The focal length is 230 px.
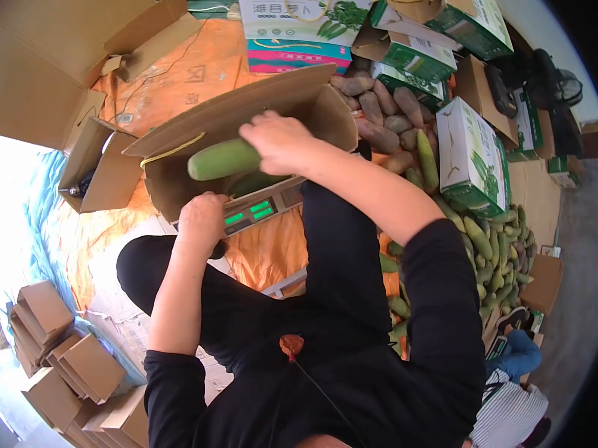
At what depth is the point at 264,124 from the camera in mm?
306

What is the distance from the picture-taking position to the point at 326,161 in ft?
0.875

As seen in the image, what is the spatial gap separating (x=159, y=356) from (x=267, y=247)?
521 millimetres

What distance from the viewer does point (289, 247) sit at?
0.746 m

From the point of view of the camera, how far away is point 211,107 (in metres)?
0.275

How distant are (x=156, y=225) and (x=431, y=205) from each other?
2.699ft

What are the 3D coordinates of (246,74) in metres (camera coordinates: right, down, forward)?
(-0.175, -0.547, 0.693)

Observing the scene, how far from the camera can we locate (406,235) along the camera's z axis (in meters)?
0.237

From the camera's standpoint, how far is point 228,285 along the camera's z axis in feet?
1.454

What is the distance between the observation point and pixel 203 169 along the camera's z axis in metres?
0.321

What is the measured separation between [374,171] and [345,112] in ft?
0.619

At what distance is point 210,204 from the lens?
32.0 centimetres

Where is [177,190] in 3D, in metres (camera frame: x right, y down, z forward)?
(-0.254, -0.072, 0.429)

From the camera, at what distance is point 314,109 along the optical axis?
0.470 m

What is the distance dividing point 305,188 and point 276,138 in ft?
0.345

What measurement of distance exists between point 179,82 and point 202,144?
533 millimetres

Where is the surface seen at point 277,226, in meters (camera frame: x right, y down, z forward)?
(-0.067, 0.009, 0.732)
